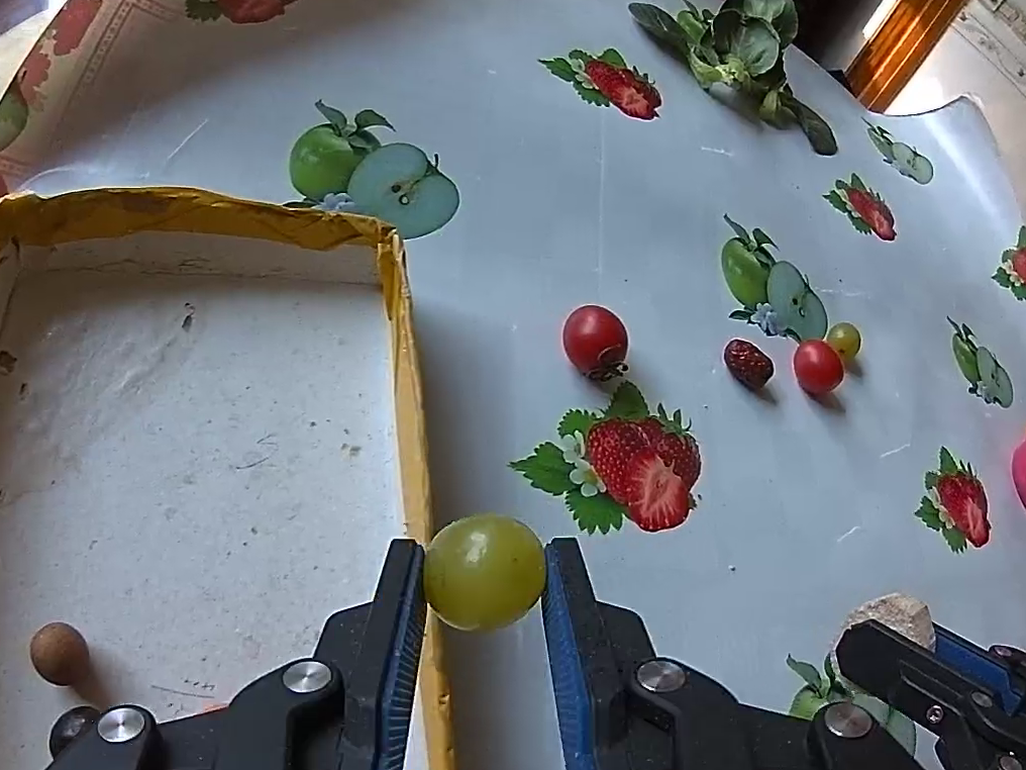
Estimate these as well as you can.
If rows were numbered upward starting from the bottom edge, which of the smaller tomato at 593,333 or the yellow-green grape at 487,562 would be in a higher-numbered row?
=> The smaller tomato
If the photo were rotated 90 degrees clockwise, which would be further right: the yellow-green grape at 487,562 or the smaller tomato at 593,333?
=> The smaller tomato
